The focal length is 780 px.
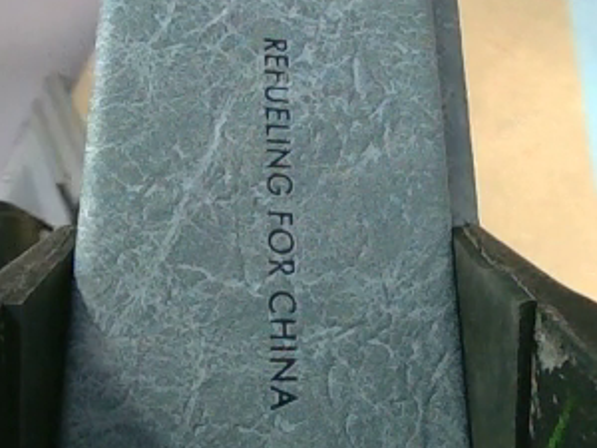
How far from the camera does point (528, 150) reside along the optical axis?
39.5 centimetres

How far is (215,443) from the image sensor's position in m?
0.128

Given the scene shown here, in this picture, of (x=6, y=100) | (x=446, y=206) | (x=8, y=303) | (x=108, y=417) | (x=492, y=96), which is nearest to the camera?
(x=8, y=303)

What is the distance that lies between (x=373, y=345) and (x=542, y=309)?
4.1cm

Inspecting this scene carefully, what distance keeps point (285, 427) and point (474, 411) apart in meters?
0.032

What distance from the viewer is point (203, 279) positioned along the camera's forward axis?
133 millimetres

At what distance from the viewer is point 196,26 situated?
143mm

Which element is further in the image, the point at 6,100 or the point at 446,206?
the point at 6,100

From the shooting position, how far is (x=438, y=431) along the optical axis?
5.35 inches

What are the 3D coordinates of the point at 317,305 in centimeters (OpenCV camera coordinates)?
(0.3, 1.4, 13.7)

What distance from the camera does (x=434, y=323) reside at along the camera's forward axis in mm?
140

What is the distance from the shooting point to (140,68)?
0.139 m

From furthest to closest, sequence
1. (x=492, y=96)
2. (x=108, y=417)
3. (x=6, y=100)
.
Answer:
(x=6, y=100), (x=492, y=96), (x=108, y=417)

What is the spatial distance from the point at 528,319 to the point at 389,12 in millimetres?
74

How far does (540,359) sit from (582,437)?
1.4 cm

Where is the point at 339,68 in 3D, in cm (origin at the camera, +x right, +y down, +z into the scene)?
(0.8, -3.0, 14.8)

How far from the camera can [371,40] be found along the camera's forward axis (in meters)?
0.151

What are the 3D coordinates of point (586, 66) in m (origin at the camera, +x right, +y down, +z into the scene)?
(0.140, -0.077, 0.378)

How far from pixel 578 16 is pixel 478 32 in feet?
0.196

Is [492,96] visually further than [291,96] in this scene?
Yes

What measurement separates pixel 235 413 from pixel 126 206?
0.039m

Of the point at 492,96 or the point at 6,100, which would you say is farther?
the point at 6,100

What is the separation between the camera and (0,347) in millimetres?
98
